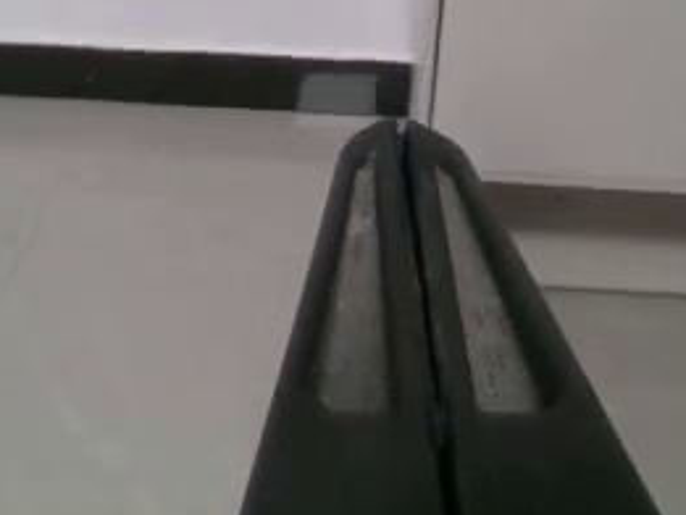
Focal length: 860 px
The distance from the camera to the surface at (303,48) exceeds that to the surface at (227,345) by 18 cm.
Of the surface at (261,85) and the surface at (663,19), the more distant from the viewpoint is the surface at (261,85).
The distance from the surface at (114,187) to the surface at (261,85) is 22 cm.
The surface at (69,237) and the surface at (663,19) sit about 61 cm from each other.
The surface at (69,237) sits 89 cm from the camera.
Measured from the camera, the surface at (569,290) is 86 cm away.
The surface at (114,187) appears at a camera distance of 94 cm.
